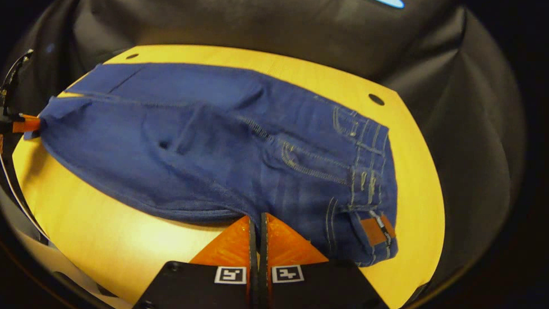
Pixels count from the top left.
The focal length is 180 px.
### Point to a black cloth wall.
(258, 14)

